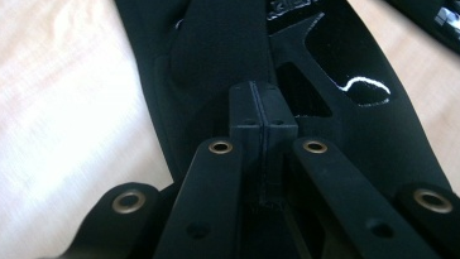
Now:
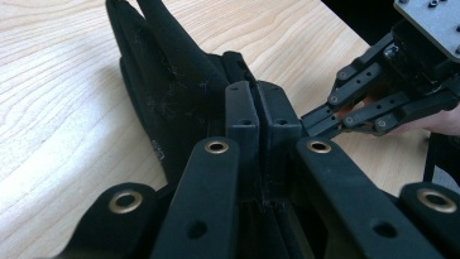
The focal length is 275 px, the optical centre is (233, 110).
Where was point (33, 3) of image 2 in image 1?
out of view
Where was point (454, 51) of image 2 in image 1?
out of view
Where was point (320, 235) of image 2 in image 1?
on the gripper
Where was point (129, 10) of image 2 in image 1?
out of view
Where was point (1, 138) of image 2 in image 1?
[93, 39]
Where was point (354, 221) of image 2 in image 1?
on the gripper
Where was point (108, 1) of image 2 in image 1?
out of view
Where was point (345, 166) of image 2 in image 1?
on the gripper
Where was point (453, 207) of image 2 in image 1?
on the gripper
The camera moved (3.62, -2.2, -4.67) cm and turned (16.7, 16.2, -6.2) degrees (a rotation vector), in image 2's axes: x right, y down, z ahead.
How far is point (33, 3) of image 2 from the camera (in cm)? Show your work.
Same point in image 1: out of view, so can't triangulate
Estimated depth ≈ 20.2 cm
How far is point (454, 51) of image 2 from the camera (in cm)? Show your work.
Same point in image 1: out of view, so can't triangulate
Estimated depth ≈ 15.4 cm
